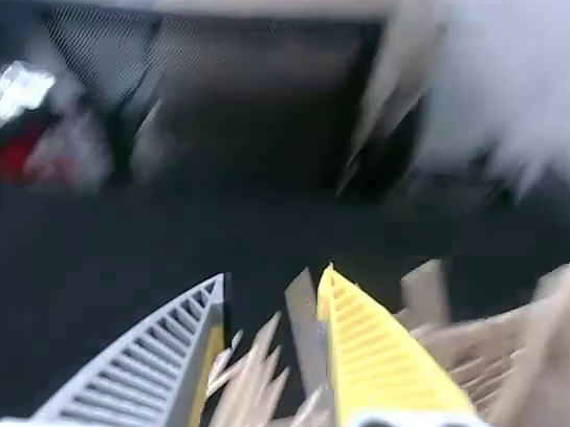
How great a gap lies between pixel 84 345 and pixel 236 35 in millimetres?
420

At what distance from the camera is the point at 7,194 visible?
1.625 ft

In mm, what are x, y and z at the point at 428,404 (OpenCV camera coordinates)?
(24, 32, 83)

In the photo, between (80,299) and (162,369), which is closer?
(162,369)

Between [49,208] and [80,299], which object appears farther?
[49,208]

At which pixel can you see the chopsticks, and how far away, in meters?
[251, 405], 0.331 meters

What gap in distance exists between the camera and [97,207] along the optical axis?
485 millimetres

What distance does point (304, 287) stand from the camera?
0.42 m

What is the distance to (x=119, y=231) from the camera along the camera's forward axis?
0.46 meters

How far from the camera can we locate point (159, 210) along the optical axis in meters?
0.49

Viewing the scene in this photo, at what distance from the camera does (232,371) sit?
350 millimetres

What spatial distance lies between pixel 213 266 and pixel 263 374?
4.58 inches

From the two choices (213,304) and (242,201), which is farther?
(242,201)

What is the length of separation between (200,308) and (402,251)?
37.4cm

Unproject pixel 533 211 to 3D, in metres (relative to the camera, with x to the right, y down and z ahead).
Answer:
(0.259, -0.002, 0.517)

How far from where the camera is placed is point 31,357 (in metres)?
0.35

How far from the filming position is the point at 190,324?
0.10 meters

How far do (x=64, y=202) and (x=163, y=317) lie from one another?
439 millimetres
